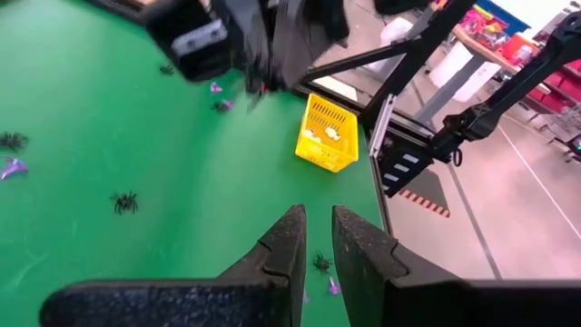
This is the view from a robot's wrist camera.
Q1. Does the small purple trinket near (x=14, y=167) lie closer than 6.7in to the tips of the claw? (yes/no)
A1. no

Q2. Does the small black spider near (x=13, y=140) lie closer than 7in to the tips of the claw? (yes/no)
A2. no

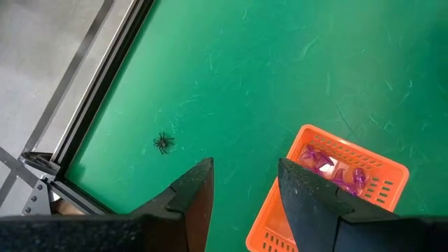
Q3. Does the orange tray near (x=269, y=237) lie closer than 4in to the tips of the claw? (yes/no)
A3. no

Q4. Does the black plastic spider near (x=164, y=142) lie closer than 4in to the tips of the claw? (yes/no)
A4. no

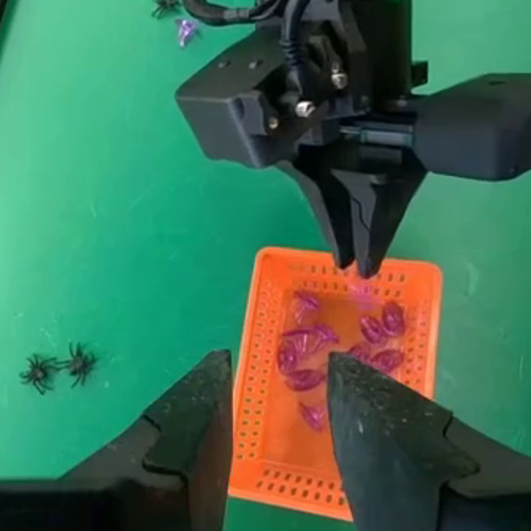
Q5. Does the small black spider near (x=45, y=366) lie closer than 30in to the tips of the claw? (yes/no)
A5. yes

Q6. Does the orange tray near (x=284, y=474) lie closer than 6in to the tips of the claw? (yes/no)
A6. no

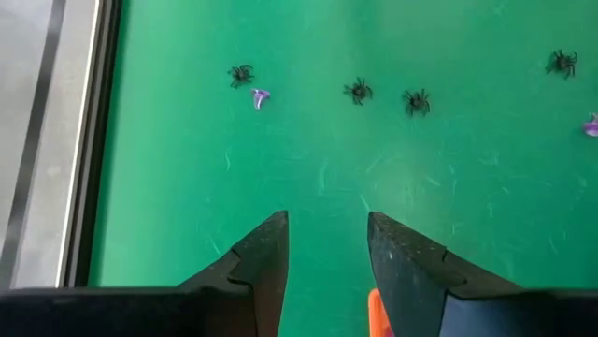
Q7. Does the small black spider near (x=563, y=61) lie closer than 9in to the tips of the claw? (yes/no)
A7. no

